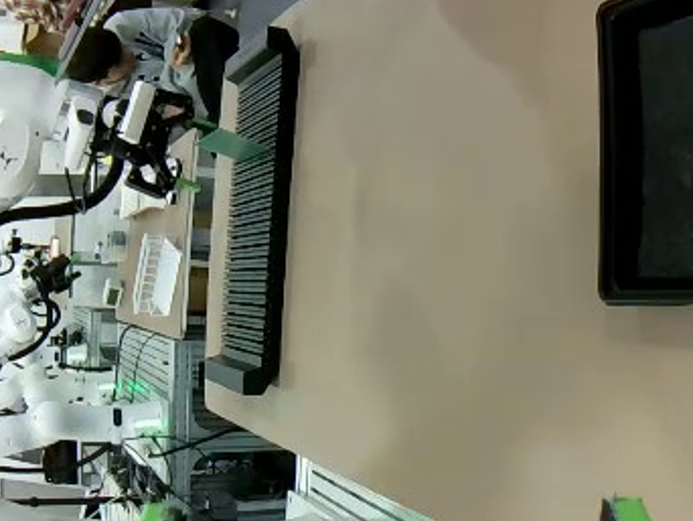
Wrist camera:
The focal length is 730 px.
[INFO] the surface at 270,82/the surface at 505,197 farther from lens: The surface at 270,82.
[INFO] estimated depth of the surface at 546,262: 50.0 cm.
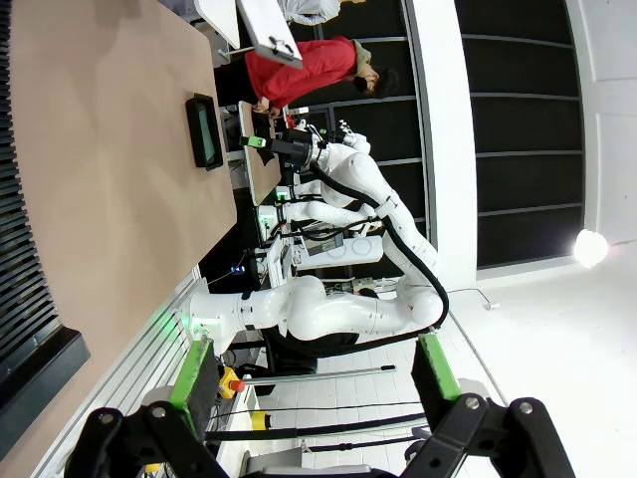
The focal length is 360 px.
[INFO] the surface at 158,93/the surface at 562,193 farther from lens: The surface at 562,193.
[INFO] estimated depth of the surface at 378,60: 422.3 cm.
